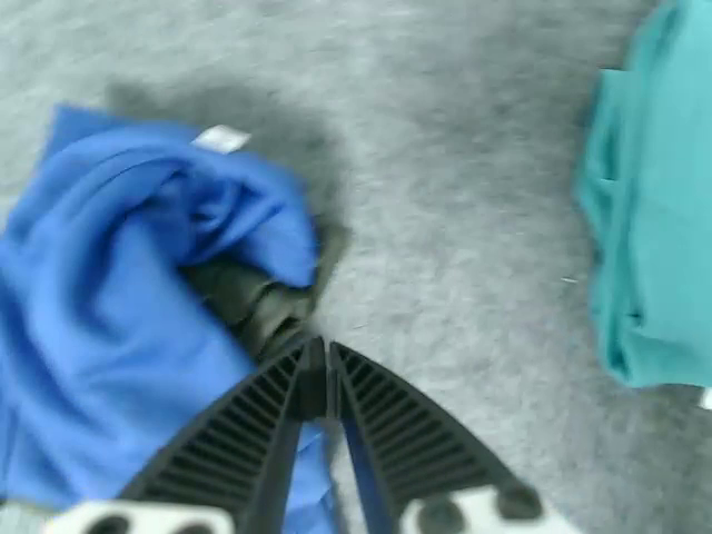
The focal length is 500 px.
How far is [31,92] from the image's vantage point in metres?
0.244

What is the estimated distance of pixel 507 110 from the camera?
8.78 inches

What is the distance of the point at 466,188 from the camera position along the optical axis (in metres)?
0.229

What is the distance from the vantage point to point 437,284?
0.237 m

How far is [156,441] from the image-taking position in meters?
0.181

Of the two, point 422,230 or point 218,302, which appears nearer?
point 218,302

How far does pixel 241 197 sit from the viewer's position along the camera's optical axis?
0.667 feet

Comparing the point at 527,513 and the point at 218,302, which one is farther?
the point at 218,302

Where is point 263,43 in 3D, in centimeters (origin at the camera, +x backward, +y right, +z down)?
(-22.9, -4.2, -10.2)

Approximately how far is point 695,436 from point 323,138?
224 mm

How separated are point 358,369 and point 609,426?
180 mm

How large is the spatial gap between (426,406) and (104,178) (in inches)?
5.63

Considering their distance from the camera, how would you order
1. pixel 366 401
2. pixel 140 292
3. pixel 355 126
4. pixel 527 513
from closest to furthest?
pixel 527 513 < pixel 366 401 < pixel 140 292 < pixel 355 126

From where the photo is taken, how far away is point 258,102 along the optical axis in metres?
0.234

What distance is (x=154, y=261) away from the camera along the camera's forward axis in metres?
0.171

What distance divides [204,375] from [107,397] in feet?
0.107

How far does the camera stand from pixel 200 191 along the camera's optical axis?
19.8 cm

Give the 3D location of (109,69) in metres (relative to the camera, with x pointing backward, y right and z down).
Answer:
(-0.239, -0.116, -0.094)

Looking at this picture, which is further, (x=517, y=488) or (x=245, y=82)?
(x=245, y=82)

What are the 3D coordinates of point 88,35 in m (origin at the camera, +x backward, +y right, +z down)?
(-0.238, -0.126, -0.110)

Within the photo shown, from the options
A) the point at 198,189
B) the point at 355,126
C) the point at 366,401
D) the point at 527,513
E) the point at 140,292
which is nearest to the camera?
the point at 527,513

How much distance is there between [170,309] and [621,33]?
214 millimetres
